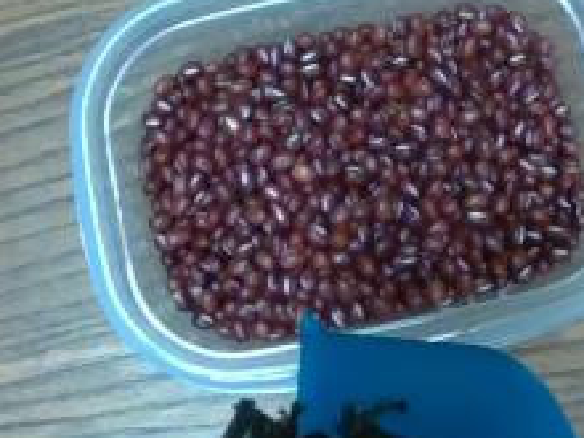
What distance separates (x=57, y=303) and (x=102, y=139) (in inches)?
3.53

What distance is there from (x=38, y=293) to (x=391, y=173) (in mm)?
136

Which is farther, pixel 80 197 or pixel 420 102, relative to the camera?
pixel 420 102

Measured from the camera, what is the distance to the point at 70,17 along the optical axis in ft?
1.05

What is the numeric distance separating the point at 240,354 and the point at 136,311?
31 mm

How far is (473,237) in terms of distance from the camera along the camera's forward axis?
0.26 meters

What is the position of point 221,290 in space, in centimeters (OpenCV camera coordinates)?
(-2.1, 2.1, 26.3)

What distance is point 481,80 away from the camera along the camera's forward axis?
10.47 inches

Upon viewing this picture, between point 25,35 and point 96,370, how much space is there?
0.412 feet

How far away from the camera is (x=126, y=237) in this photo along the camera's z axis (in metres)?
0.25

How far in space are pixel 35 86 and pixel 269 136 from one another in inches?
4.13

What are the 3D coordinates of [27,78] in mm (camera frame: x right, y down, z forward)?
(-98, -53, 320)

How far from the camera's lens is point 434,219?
0.847ft

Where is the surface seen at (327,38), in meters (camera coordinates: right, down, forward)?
(0.012, -0.058, 0.270)

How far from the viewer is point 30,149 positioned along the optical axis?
0.32m

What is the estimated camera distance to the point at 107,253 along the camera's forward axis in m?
0.24

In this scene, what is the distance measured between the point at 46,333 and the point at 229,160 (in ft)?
0.32

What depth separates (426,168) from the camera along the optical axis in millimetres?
261

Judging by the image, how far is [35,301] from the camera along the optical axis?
12.28 inches
